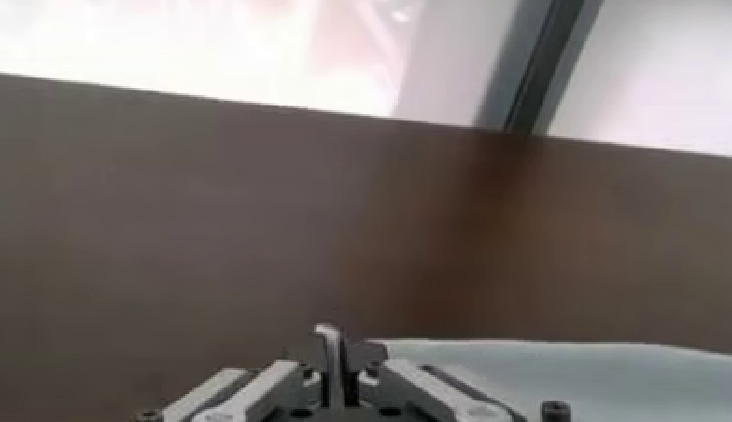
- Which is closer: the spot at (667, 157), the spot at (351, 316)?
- The spot at (351, 316)
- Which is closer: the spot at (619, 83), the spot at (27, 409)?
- The spot at (27, 409)
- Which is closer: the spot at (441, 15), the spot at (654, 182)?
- The spot at (654, 182)
